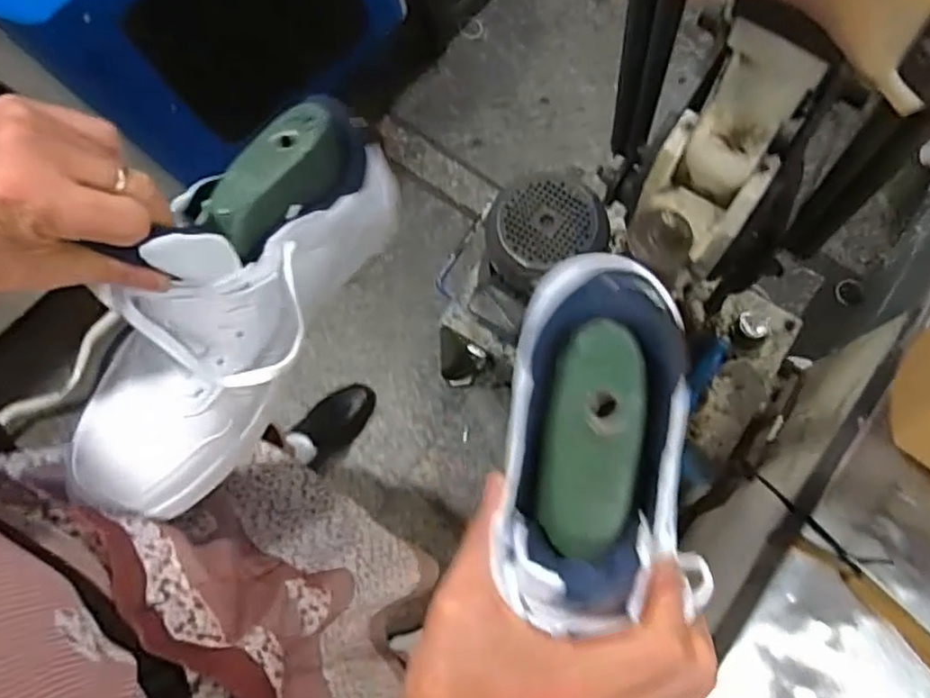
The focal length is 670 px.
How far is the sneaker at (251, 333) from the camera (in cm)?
39.6
